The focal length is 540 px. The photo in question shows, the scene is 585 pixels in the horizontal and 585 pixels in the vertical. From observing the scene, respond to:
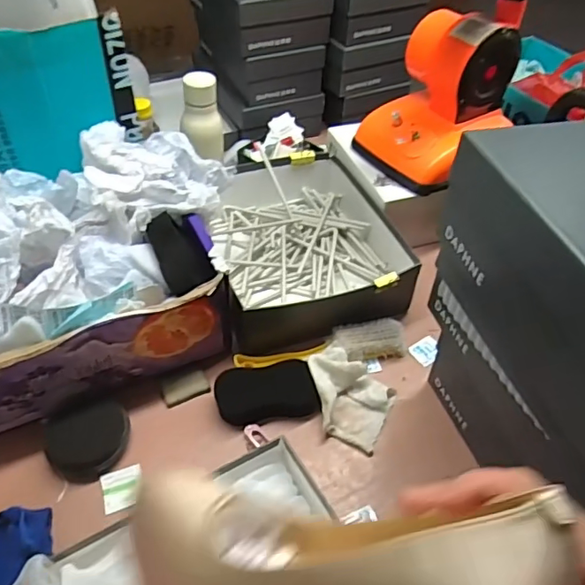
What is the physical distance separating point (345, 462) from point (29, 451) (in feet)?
1.192

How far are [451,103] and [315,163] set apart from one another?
240 millimetres

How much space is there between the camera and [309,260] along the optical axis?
820mm

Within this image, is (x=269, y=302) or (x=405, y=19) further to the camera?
(x=405, y=19)

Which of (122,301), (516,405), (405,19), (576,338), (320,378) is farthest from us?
(405,19)

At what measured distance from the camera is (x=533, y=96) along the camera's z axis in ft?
3.115

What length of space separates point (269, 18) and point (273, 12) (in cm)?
1.2

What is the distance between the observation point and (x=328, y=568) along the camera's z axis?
24.7 centimetres

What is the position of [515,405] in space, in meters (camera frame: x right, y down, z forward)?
(0.204, 0.103, 0.496)

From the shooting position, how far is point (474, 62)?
0.733m

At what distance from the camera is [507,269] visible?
0.436 m

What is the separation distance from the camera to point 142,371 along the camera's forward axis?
0.675 m

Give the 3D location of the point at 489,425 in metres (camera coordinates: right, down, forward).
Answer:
(0.204, 0.138, 0.564)

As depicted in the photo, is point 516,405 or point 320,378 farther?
point 320,378

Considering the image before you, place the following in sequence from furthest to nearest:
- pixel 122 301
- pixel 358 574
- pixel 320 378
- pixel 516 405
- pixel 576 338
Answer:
pixel 320 378
pixel 122 301
pixel 516 405
pixel 576 338
pixel 358 574

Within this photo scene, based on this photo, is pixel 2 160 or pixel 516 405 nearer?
pixel 516 405

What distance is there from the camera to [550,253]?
0.379m

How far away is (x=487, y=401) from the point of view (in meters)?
0.550

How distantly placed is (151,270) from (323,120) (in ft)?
1.949

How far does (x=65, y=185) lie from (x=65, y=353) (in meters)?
0.209

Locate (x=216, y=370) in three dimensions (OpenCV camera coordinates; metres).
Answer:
(-0.098, 0.102, 0.700)

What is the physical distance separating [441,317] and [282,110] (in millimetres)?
601

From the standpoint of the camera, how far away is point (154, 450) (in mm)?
627
